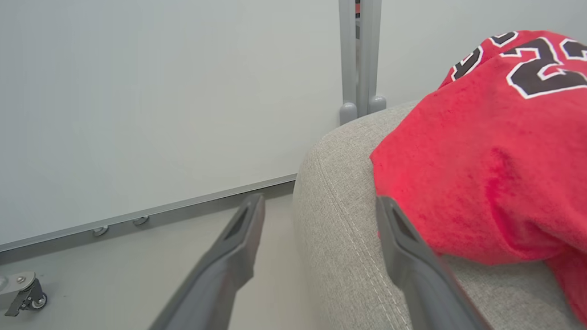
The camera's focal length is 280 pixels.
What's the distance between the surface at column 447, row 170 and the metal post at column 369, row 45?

45.4cm.

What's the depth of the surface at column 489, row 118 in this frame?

16.1cm.

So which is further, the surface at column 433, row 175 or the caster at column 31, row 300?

The caster at column 31, row 300.

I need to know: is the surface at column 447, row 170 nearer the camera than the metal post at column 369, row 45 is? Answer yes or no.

Yes.

